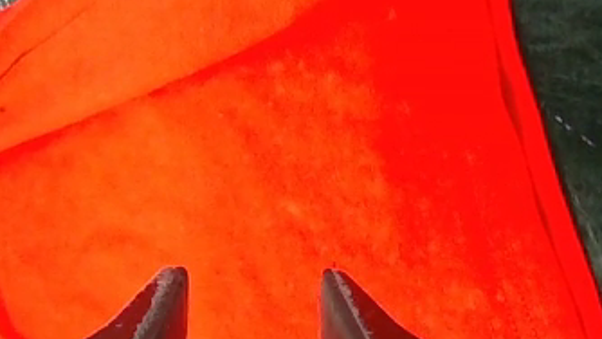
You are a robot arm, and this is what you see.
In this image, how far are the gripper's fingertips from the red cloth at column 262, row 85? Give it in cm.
That's about 12.9cm.
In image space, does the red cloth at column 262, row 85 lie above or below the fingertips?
The red cloth at column 262, row 85 appears above the fingertips in the image.
